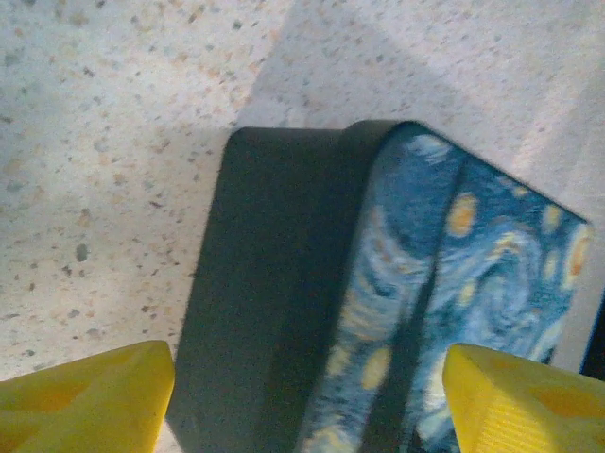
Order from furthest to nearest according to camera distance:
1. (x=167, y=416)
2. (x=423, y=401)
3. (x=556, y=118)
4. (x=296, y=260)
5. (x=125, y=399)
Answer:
(x=556, y=118)
(x=167, y=416)
(x=423, y=401)
(x=296, y=260)
(x=125, y=399)

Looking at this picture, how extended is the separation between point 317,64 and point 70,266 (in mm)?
117

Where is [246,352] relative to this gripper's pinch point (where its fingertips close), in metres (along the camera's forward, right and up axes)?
(0.009, -0.017, -0.001)

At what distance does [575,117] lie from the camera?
1.102 ft

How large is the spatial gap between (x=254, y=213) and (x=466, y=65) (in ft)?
0.581

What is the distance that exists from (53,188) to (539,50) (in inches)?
12.41

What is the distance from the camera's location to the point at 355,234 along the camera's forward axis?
8.0 centimetres

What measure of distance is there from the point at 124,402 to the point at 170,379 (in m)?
0.023

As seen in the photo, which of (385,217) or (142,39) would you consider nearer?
(385,217)

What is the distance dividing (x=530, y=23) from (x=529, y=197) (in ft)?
0.638

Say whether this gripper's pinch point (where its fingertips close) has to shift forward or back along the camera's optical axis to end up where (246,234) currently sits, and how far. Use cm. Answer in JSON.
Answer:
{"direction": "forward", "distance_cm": 2.0}

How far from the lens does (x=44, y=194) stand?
0.342 ft

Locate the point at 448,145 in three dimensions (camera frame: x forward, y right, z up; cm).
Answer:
(9.1, 3.6, 2.0)

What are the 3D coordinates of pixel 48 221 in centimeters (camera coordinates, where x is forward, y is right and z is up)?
(10.6, -7.4, 0.1)

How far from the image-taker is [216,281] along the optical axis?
124 millimetres

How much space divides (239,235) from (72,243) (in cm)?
5.1

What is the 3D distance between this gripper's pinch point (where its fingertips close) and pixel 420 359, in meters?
0.034

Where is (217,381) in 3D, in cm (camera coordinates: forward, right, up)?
(11.1, -2.6, -4.7)

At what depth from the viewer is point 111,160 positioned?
0.113 meters

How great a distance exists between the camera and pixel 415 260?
3.64 inches

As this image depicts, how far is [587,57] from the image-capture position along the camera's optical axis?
322 millimetres

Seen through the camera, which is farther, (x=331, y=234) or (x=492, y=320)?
(x=492, y=320)

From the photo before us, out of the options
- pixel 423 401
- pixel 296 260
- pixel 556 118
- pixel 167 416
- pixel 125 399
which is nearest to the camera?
pixel 125 399

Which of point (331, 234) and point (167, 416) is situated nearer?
point (331, 234)

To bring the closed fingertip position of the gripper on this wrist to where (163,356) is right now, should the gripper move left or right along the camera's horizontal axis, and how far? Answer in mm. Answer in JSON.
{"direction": "left", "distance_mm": 35}

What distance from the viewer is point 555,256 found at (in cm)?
15.6

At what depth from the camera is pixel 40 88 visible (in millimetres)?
98
